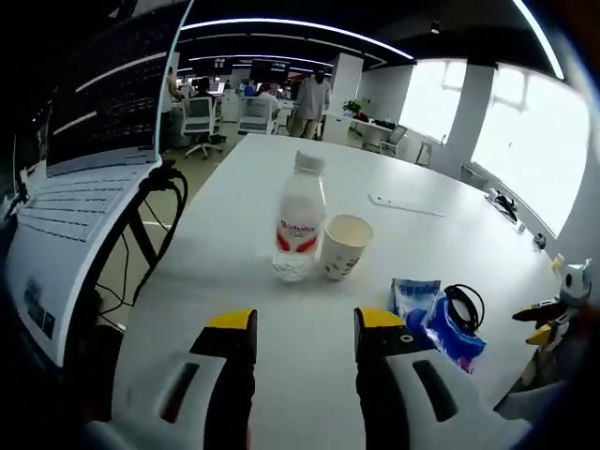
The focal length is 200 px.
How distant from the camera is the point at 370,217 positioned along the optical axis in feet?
1.483

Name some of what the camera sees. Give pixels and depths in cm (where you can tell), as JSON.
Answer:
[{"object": "flat white strip", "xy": [404, 205], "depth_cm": 54.0}, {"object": "blue packet", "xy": [420, 313], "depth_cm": 23.5}, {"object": "paper cup", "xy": [343, 247], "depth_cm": 23.4}, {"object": "black cable coil", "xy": [465, 305]}]

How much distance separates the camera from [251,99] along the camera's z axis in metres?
2.143

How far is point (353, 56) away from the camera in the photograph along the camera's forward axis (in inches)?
156.63

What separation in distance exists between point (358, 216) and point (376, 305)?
23.1 cm

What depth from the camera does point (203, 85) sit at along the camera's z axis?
1.961 metres

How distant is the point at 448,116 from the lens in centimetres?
244.1

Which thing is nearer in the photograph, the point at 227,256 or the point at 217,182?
the point at 227,256

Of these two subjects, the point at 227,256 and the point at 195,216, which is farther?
the point at 195,216

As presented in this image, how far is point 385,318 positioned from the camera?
0.089 m

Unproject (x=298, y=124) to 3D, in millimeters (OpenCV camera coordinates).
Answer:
(-110, -1391, 2520)

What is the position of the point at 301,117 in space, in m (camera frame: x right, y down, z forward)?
(-0.069, -1.452, 2.434)

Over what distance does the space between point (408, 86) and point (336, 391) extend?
5213 millimetres

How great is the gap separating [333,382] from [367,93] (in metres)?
6.803

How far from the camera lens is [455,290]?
0.924ft

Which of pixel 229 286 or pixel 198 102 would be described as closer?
pixel 229 286

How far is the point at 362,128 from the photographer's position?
4009mm

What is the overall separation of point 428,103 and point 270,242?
434.2 cm
